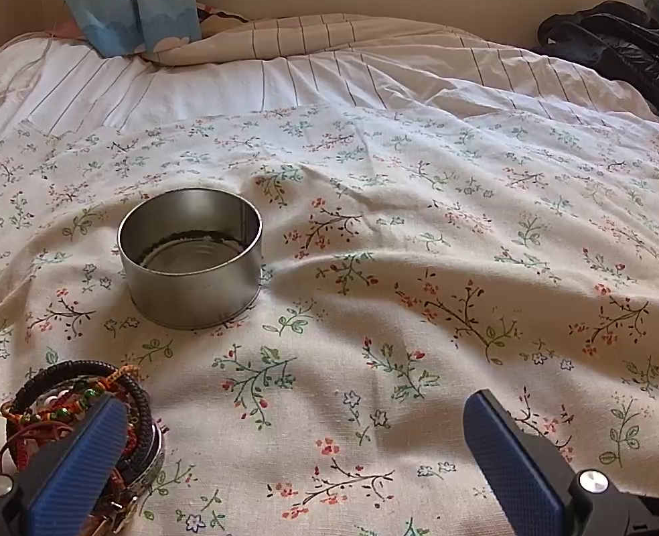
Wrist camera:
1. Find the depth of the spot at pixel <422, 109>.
56.1 centimetres
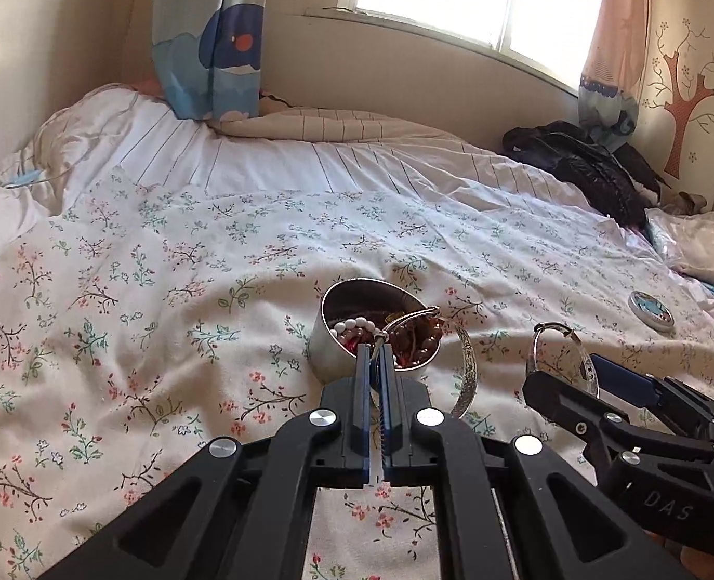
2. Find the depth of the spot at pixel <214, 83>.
68.0 centimetres
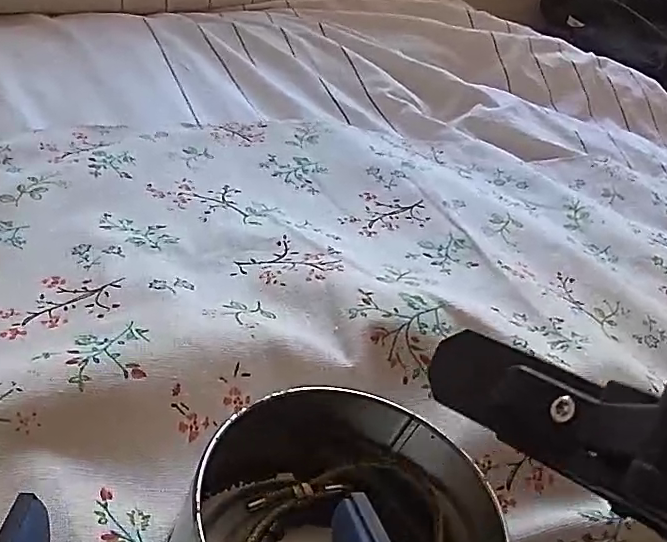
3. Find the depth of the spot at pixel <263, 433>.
18.5 centimetres
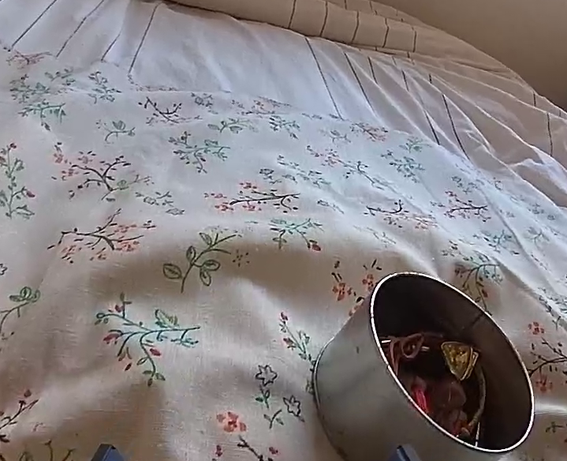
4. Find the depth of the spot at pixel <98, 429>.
16.0 centimetres
